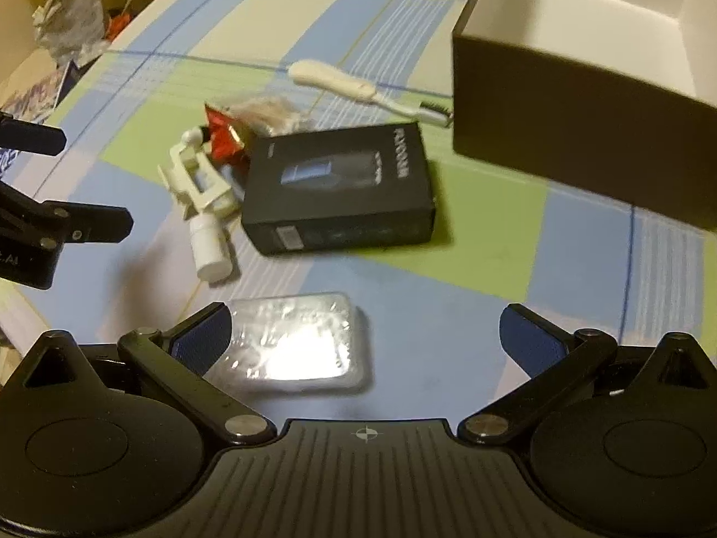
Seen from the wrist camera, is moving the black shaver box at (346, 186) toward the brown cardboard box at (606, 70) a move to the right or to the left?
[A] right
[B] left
A
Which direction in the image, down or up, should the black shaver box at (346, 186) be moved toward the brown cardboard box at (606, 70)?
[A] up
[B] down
A
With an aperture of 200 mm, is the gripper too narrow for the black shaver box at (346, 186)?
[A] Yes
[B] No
B
